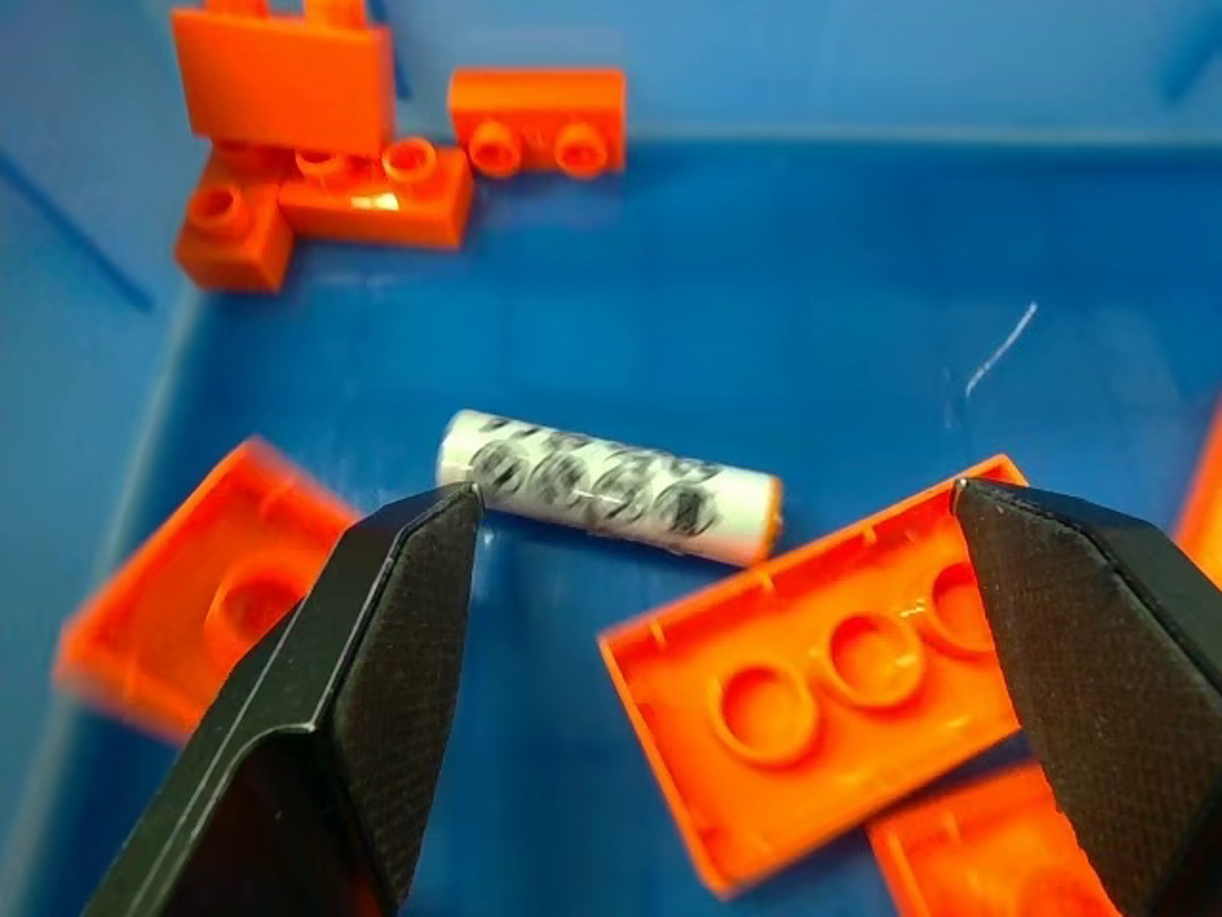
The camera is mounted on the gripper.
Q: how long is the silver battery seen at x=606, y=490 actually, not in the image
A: 2.0 in
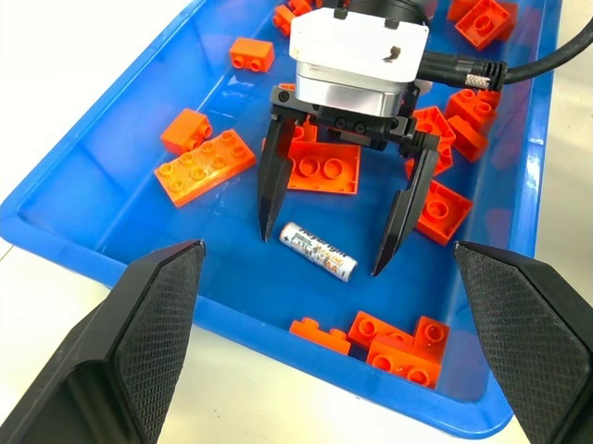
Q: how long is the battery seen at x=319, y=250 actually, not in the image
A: 1.8 in
